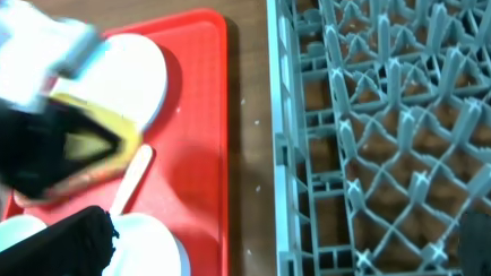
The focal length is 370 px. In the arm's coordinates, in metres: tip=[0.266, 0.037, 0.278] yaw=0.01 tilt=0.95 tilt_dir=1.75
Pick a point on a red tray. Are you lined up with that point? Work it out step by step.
Red tray: at (181, 193)
Going straight down, the gripper lands at: (353, 272)
Error right in the picture ≈ -0.189 m
Error up in the picture ≈ 0.084 m
Picture right, in the arm's axes = (cos(yaw), sin(yaw)) = (cos(0.01), sin(0.01)) = (1.000, 0.010)
Picture up, in the arm's axes = (-sin(yaw), cos(yaw)) = (-0.010, 1.000)
Move = error right × picture right + error up × picture up = -0.189 × (1.000, 0.010) + 0.084 × (-0.010, 1.000) = (-0.190, 0.082) m
Goal = tip + move = (0.266, 0.037) + (-0.190, 0.082) = (0.076, 0.119) m
Distance to move = √((-0.190)² + 0.082²) = 0.207 m
Lined up (within 0.02 m)? 0.207 ≥ 0.02, so no
